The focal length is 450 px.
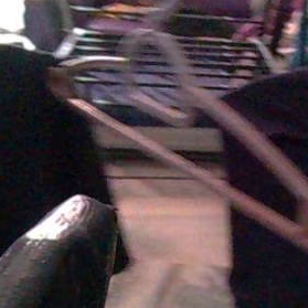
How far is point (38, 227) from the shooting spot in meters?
0.082

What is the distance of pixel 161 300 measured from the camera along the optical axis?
1142 millimetres

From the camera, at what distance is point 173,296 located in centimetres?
115.5

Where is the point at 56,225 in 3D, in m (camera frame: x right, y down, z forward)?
(-0.017, 0.013, 0.082)

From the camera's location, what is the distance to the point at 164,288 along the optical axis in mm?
1179

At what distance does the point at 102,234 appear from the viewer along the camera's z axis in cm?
8.8

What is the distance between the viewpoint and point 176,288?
1.179 m

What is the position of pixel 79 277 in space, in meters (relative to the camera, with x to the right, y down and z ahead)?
(-0.013, 0.021, 0.079)

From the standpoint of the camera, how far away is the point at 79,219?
0.085 m

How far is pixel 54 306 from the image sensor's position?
0.234 ft

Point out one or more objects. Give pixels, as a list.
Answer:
- pink hanger (253, 144)
